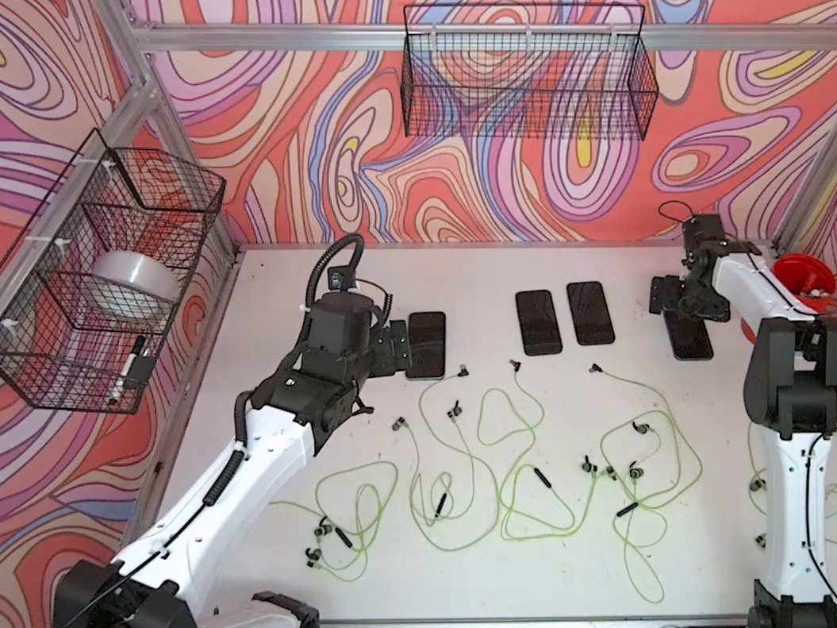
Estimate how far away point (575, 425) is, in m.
0.966
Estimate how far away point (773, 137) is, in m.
1.078
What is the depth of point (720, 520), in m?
0.873
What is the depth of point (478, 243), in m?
1.269
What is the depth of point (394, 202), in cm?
118.7
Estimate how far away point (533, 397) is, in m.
1.002
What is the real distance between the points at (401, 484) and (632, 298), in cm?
56.2
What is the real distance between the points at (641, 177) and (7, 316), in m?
1.014
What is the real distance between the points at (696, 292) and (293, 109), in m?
0.754
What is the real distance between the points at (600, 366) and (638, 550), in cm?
31.5
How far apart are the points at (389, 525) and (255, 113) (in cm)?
73.6
